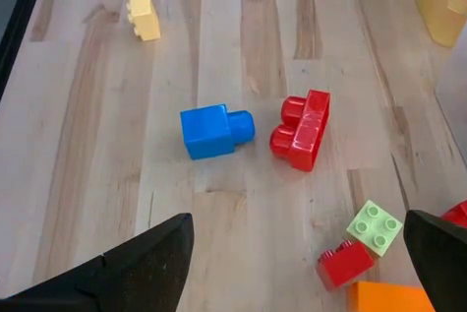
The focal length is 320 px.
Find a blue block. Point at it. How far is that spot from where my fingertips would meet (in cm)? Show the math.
Where the fingertips would meet: pixel (308, 229), depth: about 10.9 cm
Blue block: pixel (215, 129), depth: about 25.7 cm
Forward = object depth - fingertip depth = 25.7 - 10.9 = 14.8 cm
Right of the fingertips: about -6.0 cm
Down from the fingertips: about -5.5 cm
Distance = sqrt(forward^2 + right^2 + down^2) = sqrt(14.8^2 + (-6.0)^2 + (-5.5)^2) = 16.9 cm
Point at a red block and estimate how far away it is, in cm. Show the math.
Position in the image: (296, 136)
Opposite edges: (289, 161), (310, 90)
Size in the image = sqrt((310 - 289)^2 + (161 - 90)^2) = 74 px
Physical size: about 6.5 cm
Distance = focal length * physical size / size in the image = 320 * 6.5 / 74 = 28.1 cm
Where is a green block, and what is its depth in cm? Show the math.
Position in the image: (375, 226)
Opposite edges: (357, 214), (392, 240)
Size in the image = sqrt((392 - 357)^2 + (240 - 214)^2) = 44 px
Physical size: about 3.1 cm
Distance = focal length * physical size / size in the image = 320 * 3.1 / 44 = 22.5 cm
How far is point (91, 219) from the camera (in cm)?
25.5
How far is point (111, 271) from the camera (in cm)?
6.6
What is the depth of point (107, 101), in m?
0.30
